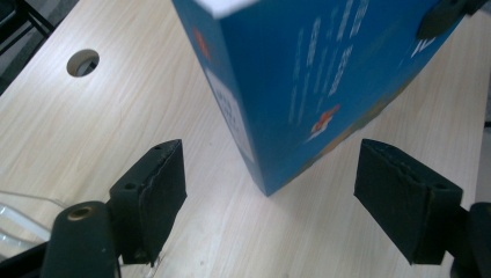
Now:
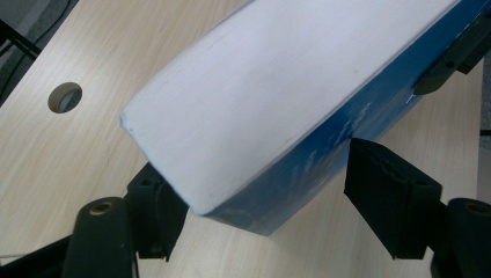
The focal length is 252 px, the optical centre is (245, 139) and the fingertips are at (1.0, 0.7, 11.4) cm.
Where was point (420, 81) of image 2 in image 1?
[424, 22]
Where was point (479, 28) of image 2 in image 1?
out of view
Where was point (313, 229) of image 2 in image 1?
[313, 193]
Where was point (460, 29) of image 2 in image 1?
out of view
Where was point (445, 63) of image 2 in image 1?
[449, 0]
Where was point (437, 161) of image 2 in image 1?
[440, 136]
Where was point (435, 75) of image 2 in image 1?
[440, 14]
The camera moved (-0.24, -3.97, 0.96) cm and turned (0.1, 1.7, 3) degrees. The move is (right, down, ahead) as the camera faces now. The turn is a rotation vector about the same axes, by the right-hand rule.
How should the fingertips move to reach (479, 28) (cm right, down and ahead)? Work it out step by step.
In image 1: out of view, so can't triangulate
Depth ≈ 11.4 cm
Right of the camera = (x - centre x) · depth / focal length = (479 - 245) · 11.4 / 252 = 10.6 cm
Down from the camera = (y - centre y) · depth / focal length = (28 - 139) · 11.4 / 252 = -5.0 cm
From the fingertips = (right, down, depth) - fingertips = (10.6, -5.0, 11.4) - (1.0, 0.7, 11.4) = (9.6, -5.7, 0.0) cm
Between the fingers? no
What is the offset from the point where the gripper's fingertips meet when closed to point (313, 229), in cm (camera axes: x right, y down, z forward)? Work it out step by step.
In image 1: (313, 193)
Lens distortion: small
Without the rotation = (313, 193) rotated by (-0.1, -1.7, -3) degrees = (308, 190)
Shift in y = 190 - 229 = -39 px
Pixels from centre = 190 - 139 = 51 px
Depth = (focal length · move down - pixels from centre · move ahead) / shift = (252 · (-3.97) - 51 · 0.96) / (-39) = (-1000.44 - 48.96) / (-39) = -1049.4 / (-39) = 26.9 cm
Right of the camera = (x - centre x) · depth / focal length = (313 - 245) · 26.9 / 252 = 7.3 cm
Down from the camera = (y - centre y) · depth / focal length = (229 - 139) · 26.9 / 252 = 9.6 cm
From the fingertips = (right, down, depth) - fingertips = (7.3, 9.6, 26.9) - (1.0, 0.7, 11.4) = (6.3, 8.9, 15.5) cm
Between the fingers? no
